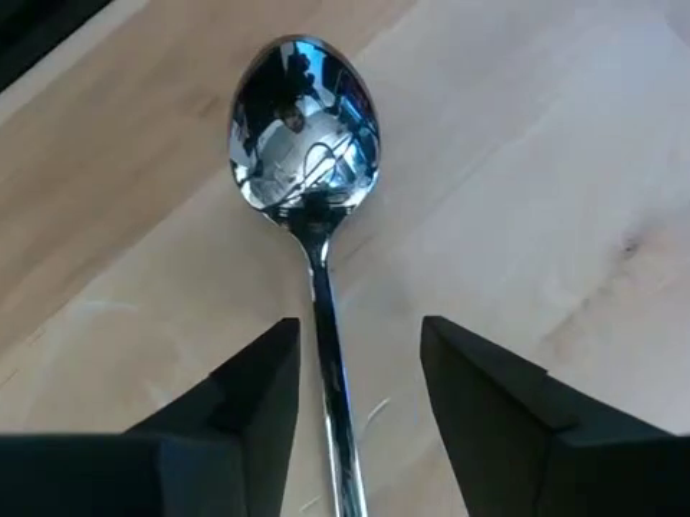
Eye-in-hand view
<question>To get the tool pointing straight at the shiny silver metal spoon, which way do I go and by how much, in cm?</question>
<answer>left by 1.5 centimeters, then up by 4.6 centimeters</answer>
<question>How far forward, along the gripper's axis, is the shiny silver metal spoon from the tips of the jaws, in cm?</question>
<answer>1.6 centimeters</answer>
